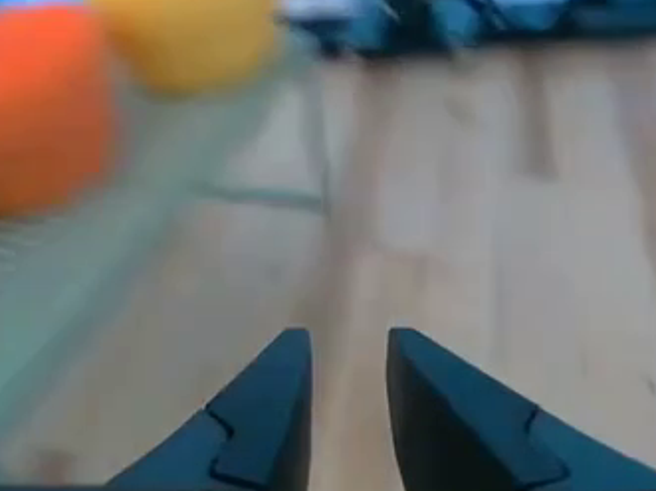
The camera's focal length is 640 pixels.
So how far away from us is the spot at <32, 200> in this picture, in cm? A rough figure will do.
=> approximately 28 cm
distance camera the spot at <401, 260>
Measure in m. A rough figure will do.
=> approximately 0.44 m
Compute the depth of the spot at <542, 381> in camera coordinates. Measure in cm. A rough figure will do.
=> approximately 35 cm
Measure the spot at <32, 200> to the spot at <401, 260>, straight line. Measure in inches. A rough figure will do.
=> approximately 9 in
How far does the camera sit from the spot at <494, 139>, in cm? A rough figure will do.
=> approximately 53 cm
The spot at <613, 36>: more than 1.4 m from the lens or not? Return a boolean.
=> false
